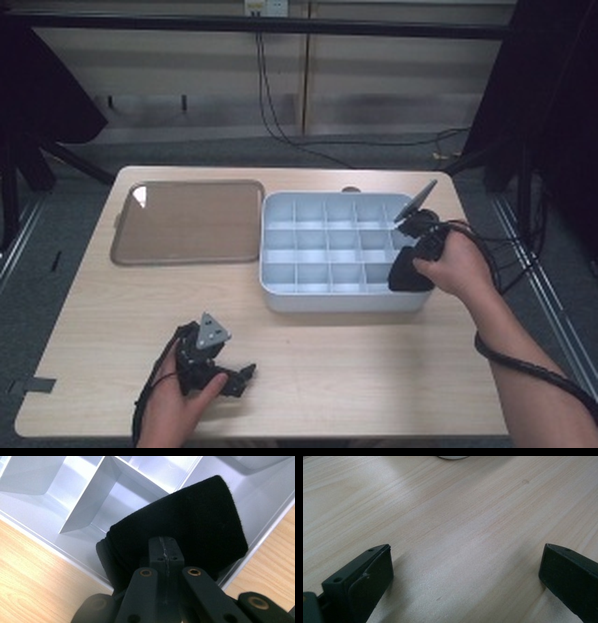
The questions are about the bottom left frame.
**how far away is the rolled black cloth at <181, 525> from the camera in this shot
Answer in cm. Number only.**
9.4

**quick check: the spot at <74, 464> or the spot at <109, 466> closer to cam?**
spot at <109, 466>

**Who is nearer to the camera, the spot at <85, 586> or the spot at <33, 500>?**
spot at <33, 500>

**closer to camera: the spot at <74, 581> or the spot at <285, 506>?**
spot at <285, 506>

**What's the distance from my viewpoint to the spot at <222, 537> in cm? Number only.**
8.8

**What distance is there between the spot at <33, 500> and the rolled black cloth at <181, 525> in cm? Number only.**
14.8

**What is the distance between the spot at <222, 537> and the spot at <74, 581>, measured point to point in cm? Number only.**
17.6

